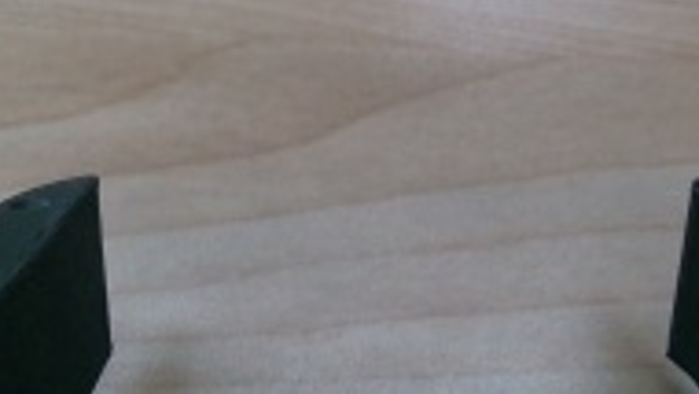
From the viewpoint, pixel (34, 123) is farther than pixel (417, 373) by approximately two centimetres.
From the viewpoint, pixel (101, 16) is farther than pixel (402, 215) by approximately two centimetres.
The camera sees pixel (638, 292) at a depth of twelve centimetres.
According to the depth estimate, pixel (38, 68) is fourteen centimetres from the camera.
